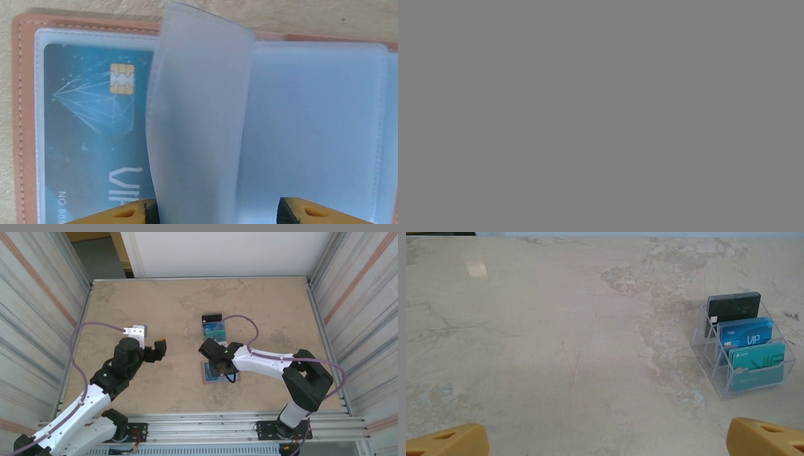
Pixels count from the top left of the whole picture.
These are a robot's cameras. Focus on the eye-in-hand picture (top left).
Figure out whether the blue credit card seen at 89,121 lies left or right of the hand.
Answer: left
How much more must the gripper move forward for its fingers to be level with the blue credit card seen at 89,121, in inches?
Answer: 1.1 in
